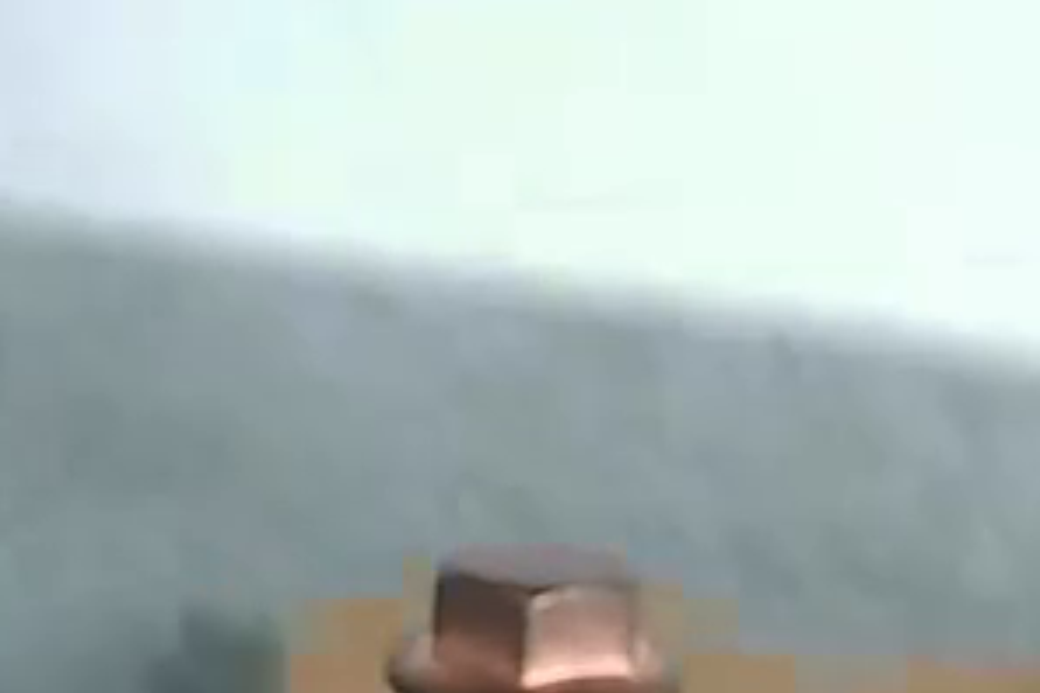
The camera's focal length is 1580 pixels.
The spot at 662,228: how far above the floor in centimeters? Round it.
4
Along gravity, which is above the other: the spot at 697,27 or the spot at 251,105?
spot at 697,27
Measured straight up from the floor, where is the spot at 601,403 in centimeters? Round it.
0
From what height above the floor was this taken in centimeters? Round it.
24
